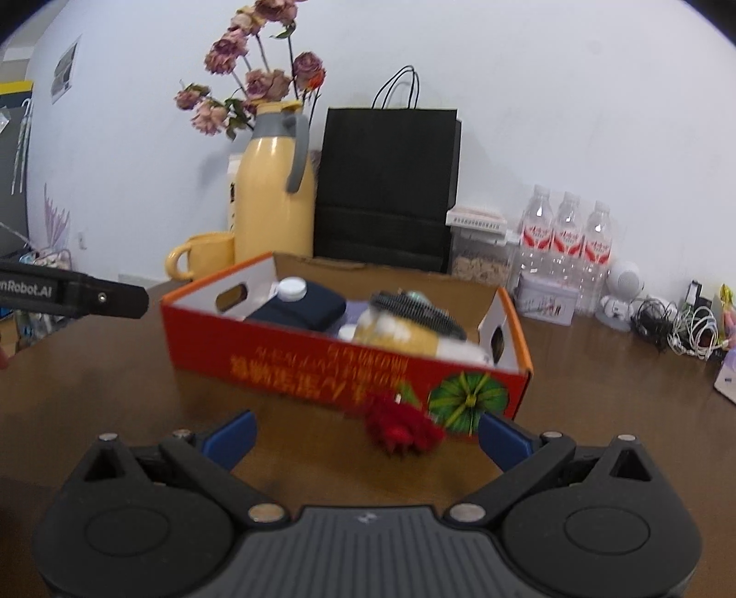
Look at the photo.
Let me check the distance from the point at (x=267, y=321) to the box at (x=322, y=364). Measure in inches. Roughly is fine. 4
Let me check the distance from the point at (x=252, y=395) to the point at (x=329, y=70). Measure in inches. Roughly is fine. 28
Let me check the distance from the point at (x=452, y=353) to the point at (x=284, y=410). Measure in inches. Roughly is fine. 6
